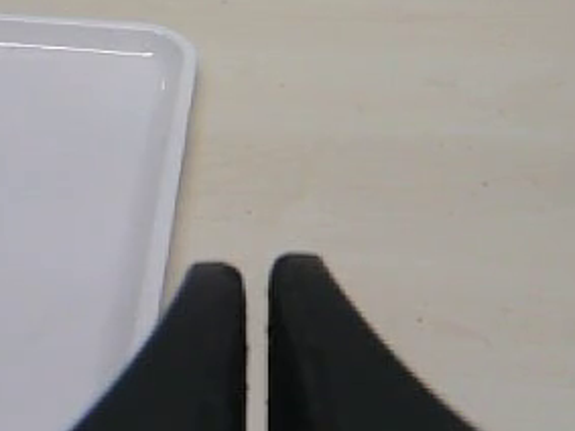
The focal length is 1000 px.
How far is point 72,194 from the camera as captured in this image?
436 mm

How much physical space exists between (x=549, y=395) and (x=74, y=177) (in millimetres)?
215

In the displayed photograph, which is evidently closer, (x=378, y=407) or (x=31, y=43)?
(x=378, y=407)

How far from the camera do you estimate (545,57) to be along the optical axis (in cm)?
55.3

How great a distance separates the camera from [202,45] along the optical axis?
0.531m

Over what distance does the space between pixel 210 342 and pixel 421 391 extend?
0.065ft

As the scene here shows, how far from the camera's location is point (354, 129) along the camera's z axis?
490mm

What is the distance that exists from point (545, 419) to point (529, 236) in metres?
0.095

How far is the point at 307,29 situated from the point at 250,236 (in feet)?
0.574

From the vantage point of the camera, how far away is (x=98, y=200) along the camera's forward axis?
0.436m

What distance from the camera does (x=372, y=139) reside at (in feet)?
1.589

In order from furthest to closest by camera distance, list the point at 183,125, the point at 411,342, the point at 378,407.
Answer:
1. the point at 183,125
2. the point at 411,342
3. the point at 378,407

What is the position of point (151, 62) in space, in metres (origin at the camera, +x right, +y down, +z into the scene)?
(-0.072, -0.081, 0.521)

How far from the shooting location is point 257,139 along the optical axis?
47.4cm

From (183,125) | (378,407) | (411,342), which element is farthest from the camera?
(183,125)

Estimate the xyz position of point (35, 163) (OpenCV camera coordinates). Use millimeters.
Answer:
(-114, -23, 449)

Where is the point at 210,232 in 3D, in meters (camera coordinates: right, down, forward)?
(-0.033, 0.007, 0.423)

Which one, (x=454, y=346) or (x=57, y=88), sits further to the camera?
(x=57, y=88)

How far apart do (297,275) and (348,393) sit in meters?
0.028

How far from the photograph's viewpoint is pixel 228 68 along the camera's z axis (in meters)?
0.517

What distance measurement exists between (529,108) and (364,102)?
84 mm

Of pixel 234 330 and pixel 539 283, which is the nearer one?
pixel 234 330

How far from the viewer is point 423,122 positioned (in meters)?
0.499
